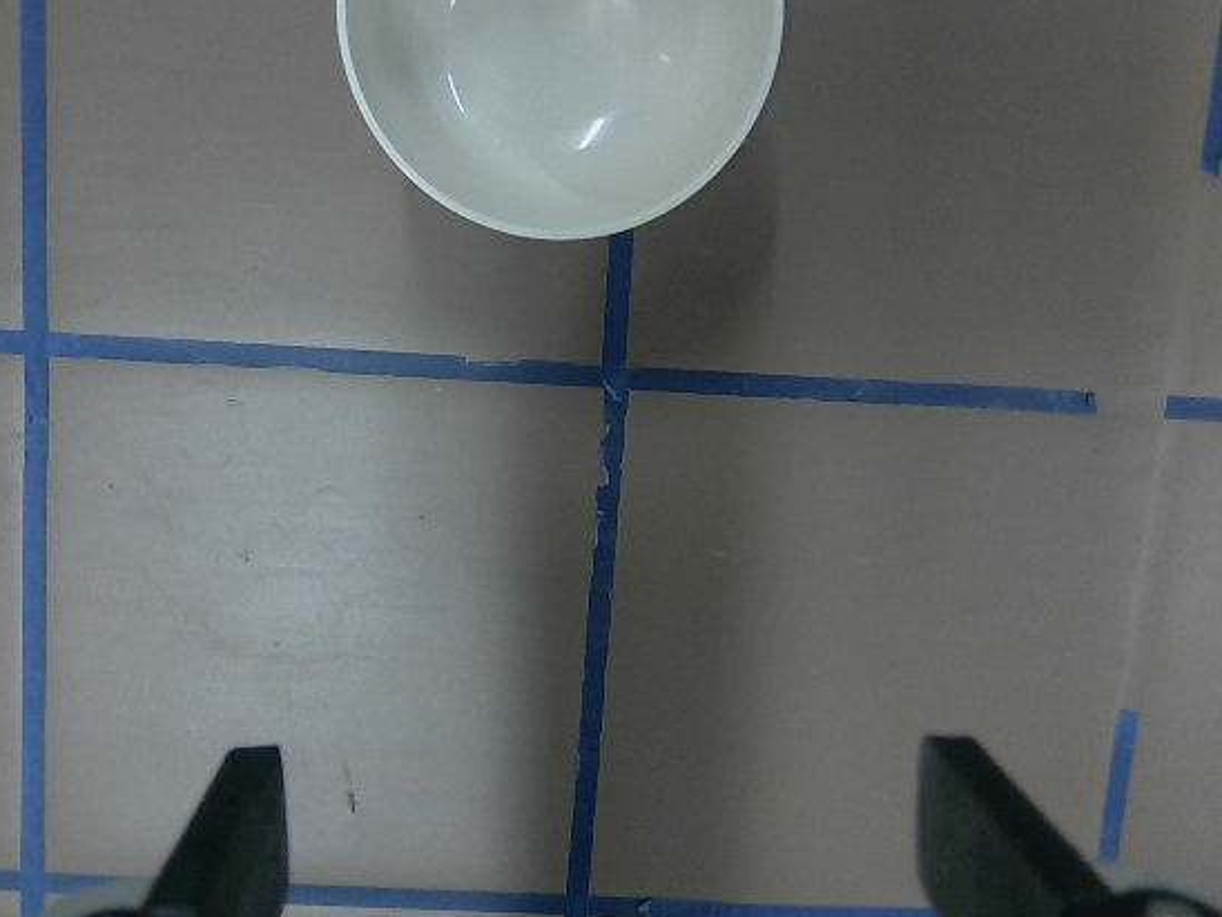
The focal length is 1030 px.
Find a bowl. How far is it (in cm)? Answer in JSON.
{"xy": [560, 18], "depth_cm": 41.3}
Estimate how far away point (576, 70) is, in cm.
41.6
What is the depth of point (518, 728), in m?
0.455
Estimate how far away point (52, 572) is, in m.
0.440
